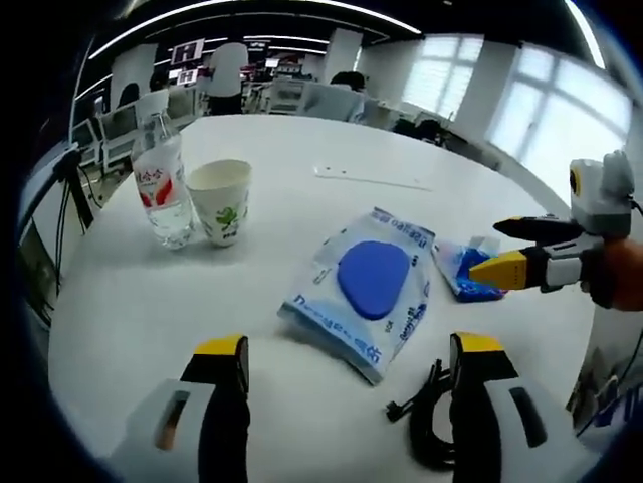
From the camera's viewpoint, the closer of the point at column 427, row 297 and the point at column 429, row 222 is the point at column 427, row 297.
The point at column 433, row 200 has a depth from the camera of 43.7 cm.
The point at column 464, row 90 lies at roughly 213.6 cm from the camera.
